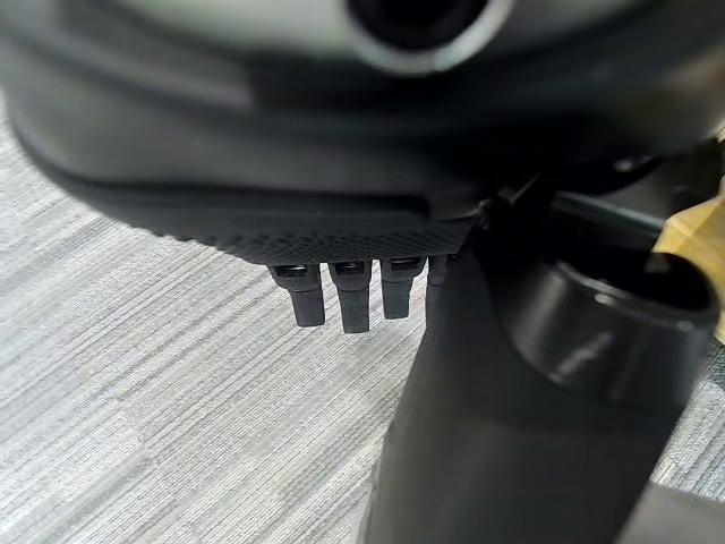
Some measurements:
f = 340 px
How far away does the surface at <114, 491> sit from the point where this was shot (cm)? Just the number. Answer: 47.4
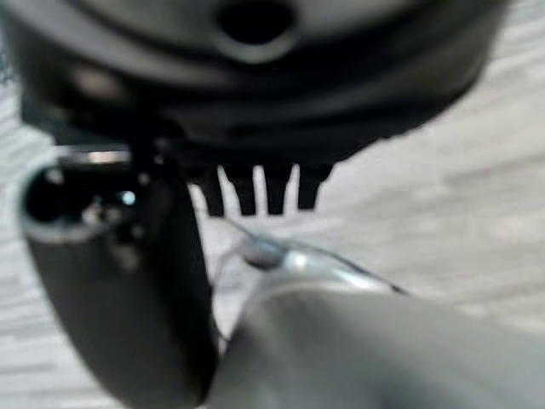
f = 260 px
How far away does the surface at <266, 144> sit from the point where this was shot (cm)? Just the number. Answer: 6.4
